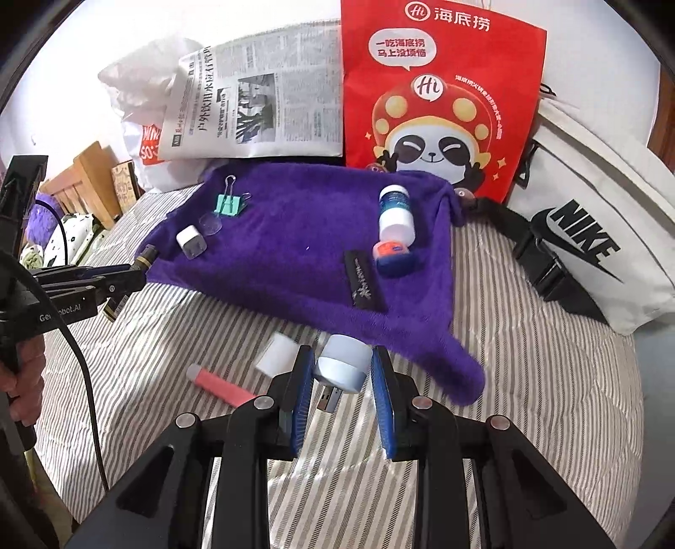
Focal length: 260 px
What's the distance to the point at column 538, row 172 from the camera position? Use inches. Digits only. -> 8.8
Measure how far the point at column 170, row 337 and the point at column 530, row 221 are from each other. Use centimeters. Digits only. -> 43.5
